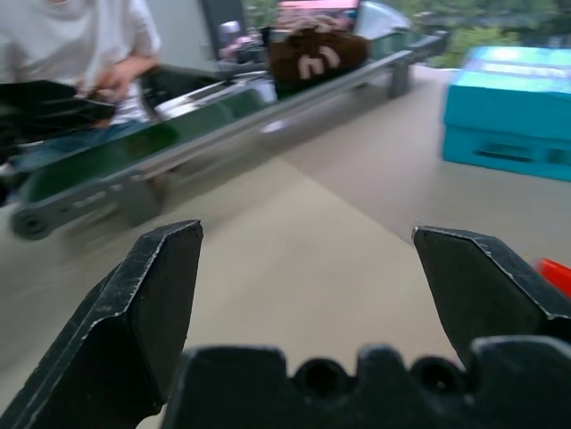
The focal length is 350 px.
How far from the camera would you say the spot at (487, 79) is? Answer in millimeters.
368 mm
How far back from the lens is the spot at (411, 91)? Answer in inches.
22.6 in
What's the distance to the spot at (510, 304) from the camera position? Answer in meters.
0.064 m
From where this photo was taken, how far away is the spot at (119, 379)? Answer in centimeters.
5.9 cm
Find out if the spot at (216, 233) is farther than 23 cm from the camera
yes
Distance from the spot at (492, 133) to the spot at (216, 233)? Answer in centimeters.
30.1 cm
